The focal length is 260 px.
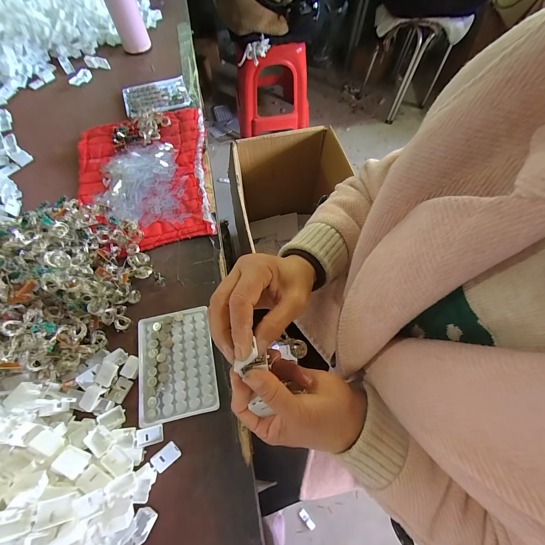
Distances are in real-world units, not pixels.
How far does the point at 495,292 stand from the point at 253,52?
1.267 meters

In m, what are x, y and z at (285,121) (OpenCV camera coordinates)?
(0.071, -0.819, 1.402)

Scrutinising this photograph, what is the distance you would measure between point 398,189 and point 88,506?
1.301ft

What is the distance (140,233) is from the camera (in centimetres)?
39.8

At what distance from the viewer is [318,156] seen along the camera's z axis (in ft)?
3.079

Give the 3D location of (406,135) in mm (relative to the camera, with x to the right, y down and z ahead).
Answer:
(790, -808, 1527)

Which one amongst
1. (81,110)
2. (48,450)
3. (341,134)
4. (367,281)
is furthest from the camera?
(341,134)

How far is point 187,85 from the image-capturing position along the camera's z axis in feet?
1.899

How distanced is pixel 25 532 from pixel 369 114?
2.007 meters

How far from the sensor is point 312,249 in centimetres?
28.4

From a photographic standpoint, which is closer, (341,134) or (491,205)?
(491,205)

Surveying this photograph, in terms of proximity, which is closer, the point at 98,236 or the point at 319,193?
the point at 98,236

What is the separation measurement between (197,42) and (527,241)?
2068 millimetres

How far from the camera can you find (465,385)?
0.171m

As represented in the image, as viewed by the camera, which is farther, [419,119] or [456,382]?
[419,119]

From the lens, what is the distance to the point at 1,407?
0.852ft

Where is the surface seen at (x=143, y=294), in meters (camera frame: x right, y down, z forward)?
(-0.187, 0.032, 0.375)

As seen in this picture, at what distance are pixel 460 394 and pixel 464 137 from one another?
0.178m

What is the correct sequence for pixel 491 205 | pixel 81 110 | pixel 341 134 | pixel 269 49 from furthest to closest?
pixel 341 134 → pixel 269 49 → pixel 81 110 → pixel 491 205

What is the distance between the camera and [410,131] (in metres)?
1.527

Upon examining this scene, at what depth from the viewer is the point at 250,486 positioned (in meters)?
0.289

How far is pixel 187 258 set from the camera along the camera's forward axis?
0.399 metres

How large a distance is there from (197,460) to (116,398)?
0.402 ft
